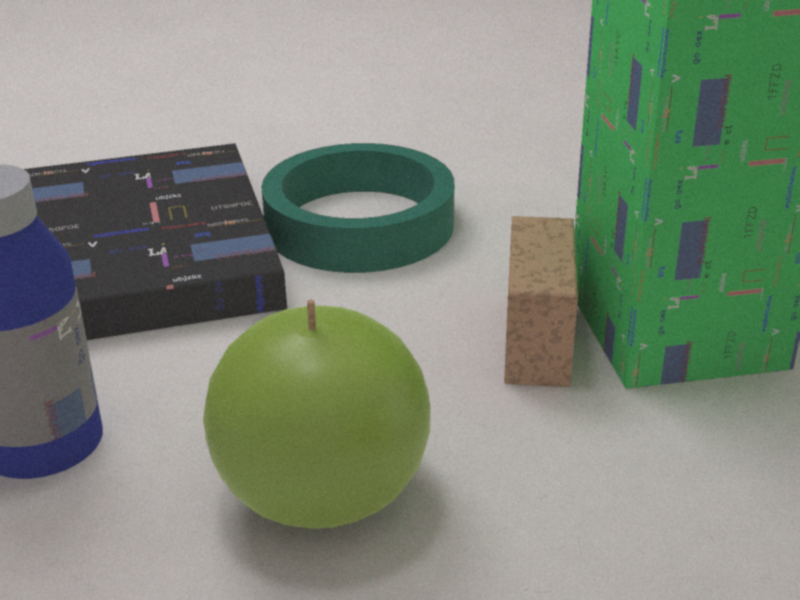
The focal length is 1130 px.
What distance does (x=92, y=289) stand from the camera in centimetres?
48.3

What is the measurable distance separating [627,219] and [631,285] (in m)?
0.025

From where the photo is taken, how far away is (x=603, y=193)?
45.3 centimetres

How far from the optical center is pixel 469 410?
0.442 m

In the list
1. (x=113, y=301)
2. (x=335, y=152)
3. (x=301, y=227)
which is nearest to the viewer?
(x=113, y=301)

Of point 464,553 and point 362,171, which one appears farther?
point 362,171

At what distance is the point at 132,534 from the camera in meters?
0.385

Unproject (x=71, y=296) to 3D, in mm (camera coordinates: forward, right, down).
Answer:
(394, -114, -1)

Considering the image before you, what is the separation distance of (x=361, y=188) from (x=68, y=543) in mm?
279

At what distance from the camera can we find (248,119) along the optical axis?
69.2 centimetres

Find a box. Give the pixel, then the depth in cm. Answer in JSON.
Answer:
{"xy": [541, 302], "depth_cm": 43.3}

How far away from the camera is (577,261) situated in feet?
1.633

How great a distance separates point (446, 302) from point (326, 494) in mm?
174

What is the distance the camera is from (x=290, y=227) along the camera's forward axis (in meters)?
0.533

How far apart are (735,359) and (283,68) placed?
42.1cm

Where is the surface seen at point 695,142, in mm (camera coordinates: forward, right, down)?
(398, 104, -55)

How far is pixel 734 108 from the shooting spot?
1.291 ft

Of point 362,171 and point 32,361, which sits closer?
point 32,361
